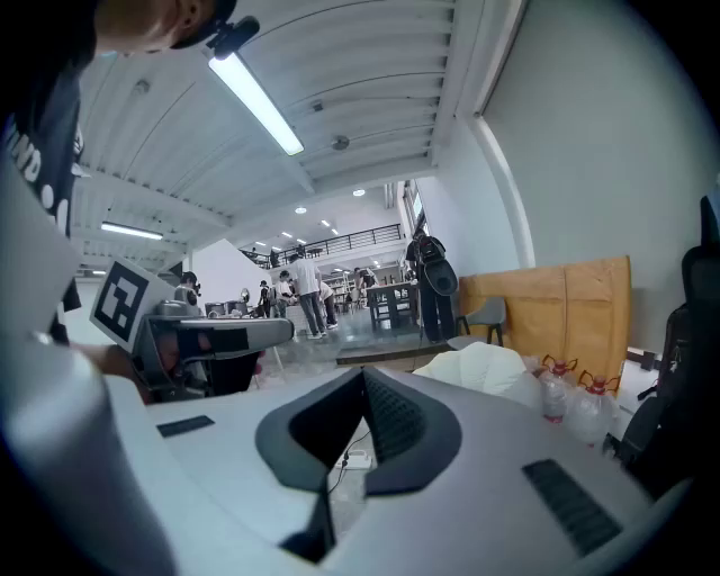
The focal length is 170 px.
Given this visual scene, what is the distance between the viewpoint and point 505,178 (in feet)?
3.53

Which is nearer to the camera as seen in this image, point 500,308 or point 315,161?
point 500,308

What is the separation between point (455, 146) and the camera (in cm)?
155.5

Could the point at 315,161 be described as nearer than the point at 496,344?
No

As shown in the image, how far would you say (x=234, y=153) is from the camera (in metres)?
1.44

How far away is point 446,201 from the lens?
2287mm

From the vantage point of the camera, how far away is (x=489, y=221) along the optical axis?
135.6cm

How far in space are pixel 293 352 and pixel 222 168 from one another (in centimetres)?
302.2

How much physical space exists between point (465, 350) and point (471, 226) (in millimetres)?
1436

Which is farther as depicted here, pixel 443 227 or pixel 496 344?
pixel 443 227

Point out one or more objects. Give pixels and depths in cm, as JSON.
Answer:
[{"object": "white seat", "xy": [484, 365], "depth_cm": 87.3}]

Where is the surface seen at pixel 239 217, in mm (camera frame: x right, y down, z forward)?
(-2390, -1224, 2765)

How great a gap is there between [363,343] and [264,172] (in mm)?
2949

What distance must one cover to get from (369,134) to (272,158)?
48.26 inches

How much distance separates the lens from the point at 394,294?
119.05 inches

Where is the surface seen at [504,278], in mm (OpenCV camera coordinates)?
(1279, -15, 1236)

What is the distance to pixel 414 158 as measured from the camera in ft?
7.44

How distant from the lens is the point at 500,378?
2.445 ft
